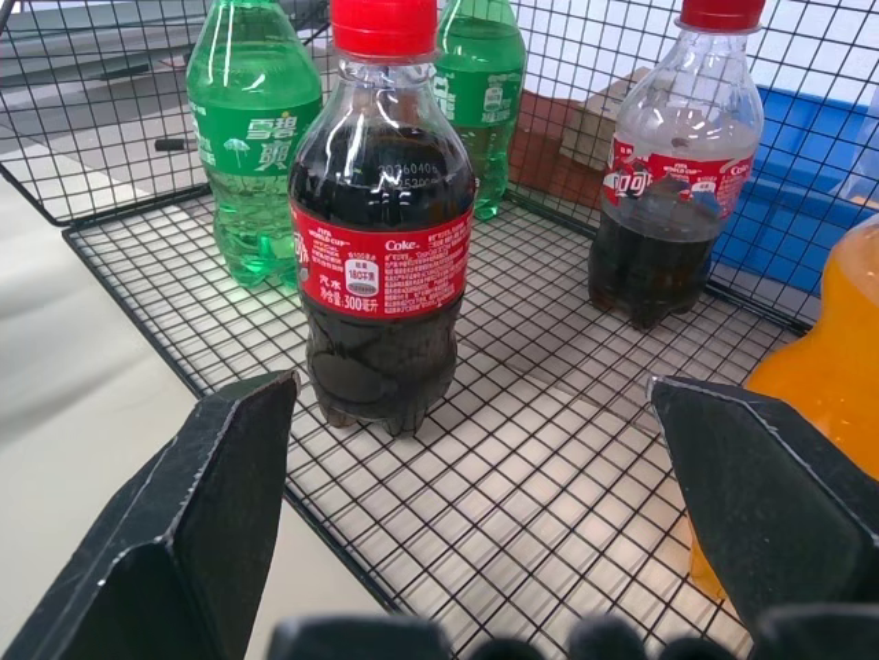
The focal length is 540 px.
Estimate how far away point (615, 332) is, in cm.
30.5
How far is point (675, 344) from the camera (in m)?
0.299
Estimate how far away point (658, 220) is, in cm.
26.7
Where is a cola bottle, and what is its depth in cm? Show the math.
Location: (691, 120)
Endpoints: (612, 142), (747, 175)
Size in pixels = sqrt((747 - 612)**2 + (175 - 142)**2) = 139 px
Actual size ~ 6.5 cm
Depth = focal length * actual size / size in pixels = 540 * 6.5 / 139 = 25.3 cm
